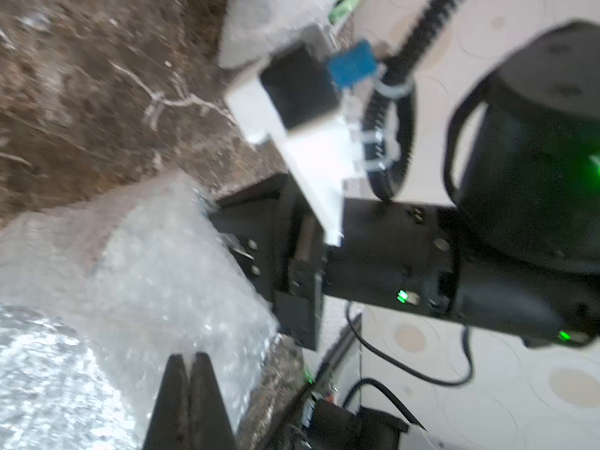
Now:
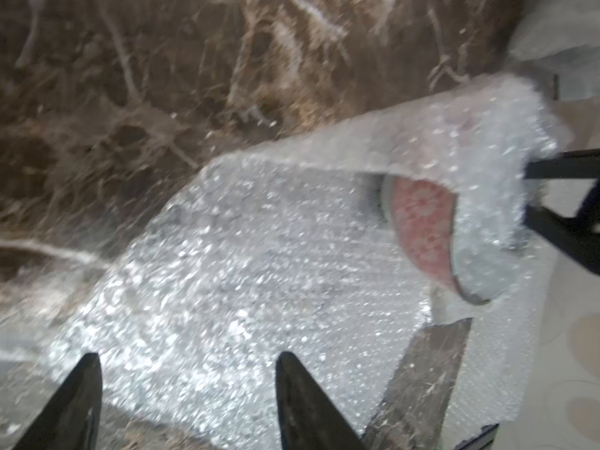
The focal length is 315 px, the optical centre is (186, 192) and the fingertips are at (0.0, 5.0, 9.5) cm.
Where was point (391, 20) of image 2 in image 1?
[67, 98]
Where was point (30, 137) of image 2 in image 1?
out of view
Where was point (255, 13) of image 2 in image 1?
out of view
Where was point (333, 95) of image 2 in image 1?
[20, 199]
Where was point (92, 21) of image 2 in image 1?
out of view
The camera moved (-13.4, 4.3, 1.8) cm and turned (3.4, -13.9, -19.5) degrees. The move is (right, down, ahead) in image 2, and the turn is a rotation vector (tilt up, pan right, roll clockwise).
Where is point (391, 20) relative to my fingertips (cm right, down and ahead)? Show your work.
Same point in image 1: (67, 98)
Lens distortion: small
Corrected for the turn = (67, 98) rotated by (-3.4, 13.9, 19.5) degrees = (180, 102)
Shift in x = 180 - 391 = -211 px
Pixels from centre = 180 - 186 = -6 px
Depth = (focal length * move right - pixels from centre * move ahead) / shift = (315 * (-13.4) - (-6) * 1.8) / (-211) = (-4221 - (-10.8)) / (-211) = -4210.2 / (-211) = 20.0 cm
Right of the camera ≈ 13.1 cm
Down from the camera ≈ -10.3 cm
From the fingertips = (right, down, depth) - fingertips = (13.1, -10.3, 20.0) - (0.0, 5.0, 9.5) = (13.1, -15.3, 10.5) cm
Between the fingers? no
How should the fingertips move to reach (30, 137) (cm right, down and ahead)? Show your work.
Same point in image 1: out of view, so can't triangulate
Depth by eye ≈ 11.0 cm
Right of the camera = (x - centre x) * depth / focal length = (30 - 186) * 11.0 / 315 = -5.4 cm
Down from the camera = (y - centre y) * depth / focal length = (137 - 192) * 11.0 / 315 = -1.9 cm
From the fingertips = (right, down, depth) - fingertips = (-5.4, -1.9, 11.0) - (0.0, 5.0, 9.5) = (-5.4, -6.9, 1.5) cm
Between the fingers? no
